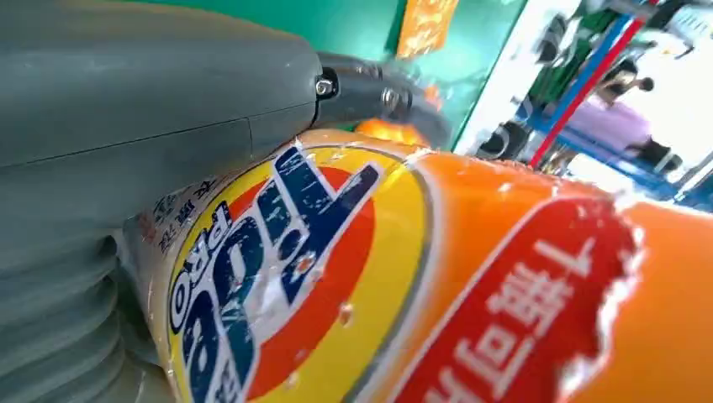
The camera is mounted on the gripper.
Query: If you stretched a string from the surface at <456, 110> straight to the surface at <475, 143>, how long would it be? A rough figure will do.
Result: 23 centimetres
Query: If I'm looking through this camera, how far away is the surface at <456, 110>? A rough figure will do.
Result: 69 centimetres
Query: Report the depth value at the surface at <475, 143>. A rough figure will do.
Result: 90 centimetres
